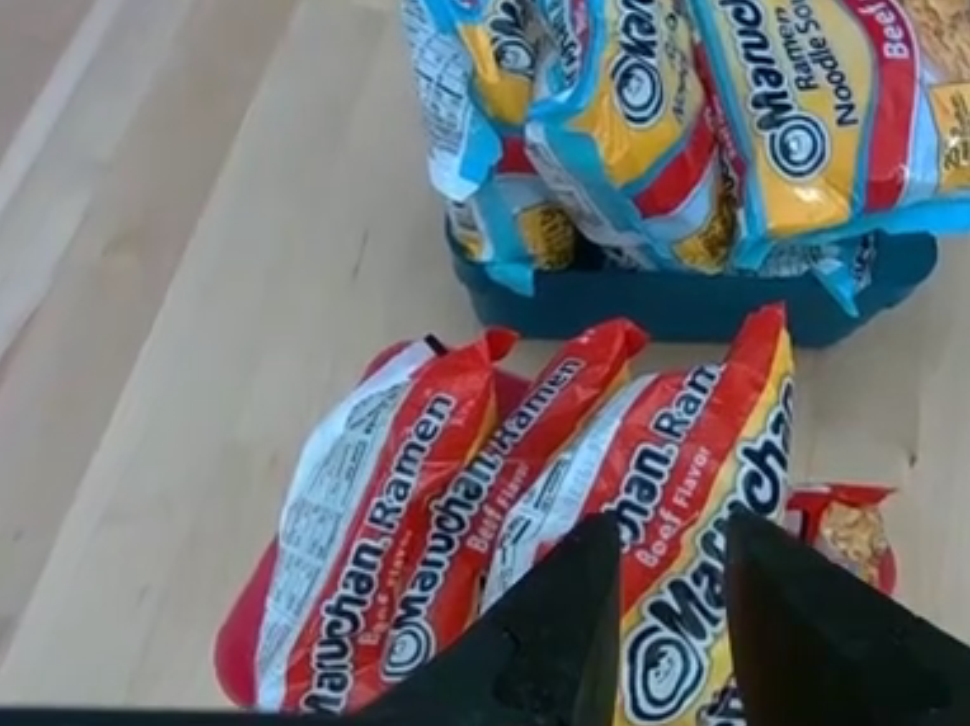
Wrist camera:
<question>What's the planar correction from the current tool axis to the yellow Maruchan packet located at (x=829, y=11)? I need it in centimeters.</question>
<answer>Right: 7.4 centimeters / up: 8.6 centimeters.</answer>
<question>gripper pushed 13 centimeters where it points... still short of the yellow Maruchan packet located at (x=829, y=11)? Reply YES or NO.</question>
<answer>YES.</answer>
